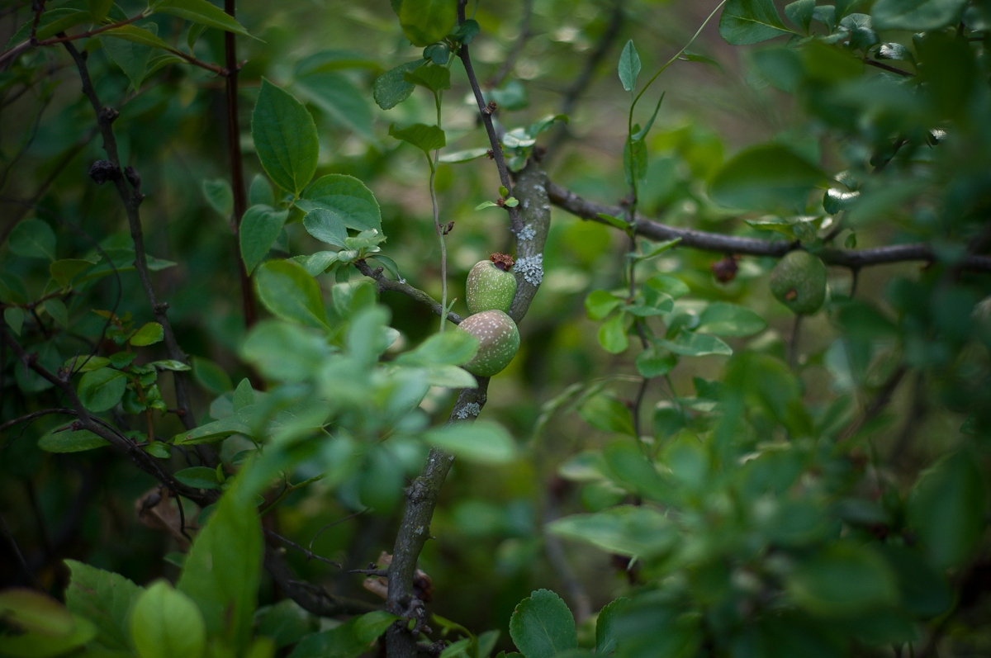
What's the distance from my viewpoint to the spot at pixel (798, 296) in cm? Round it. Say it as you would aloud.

Fifty-five centimetres

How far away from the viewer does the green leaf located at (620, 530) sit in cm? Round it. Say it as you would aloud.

Thirty-two centimetres

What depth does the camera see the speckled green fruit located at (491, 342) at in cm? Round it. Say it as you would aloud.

Forty-three centimetres

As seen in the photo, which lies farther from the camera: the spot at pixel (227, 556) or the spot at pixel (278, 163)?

The spot at pixel (278, 163)

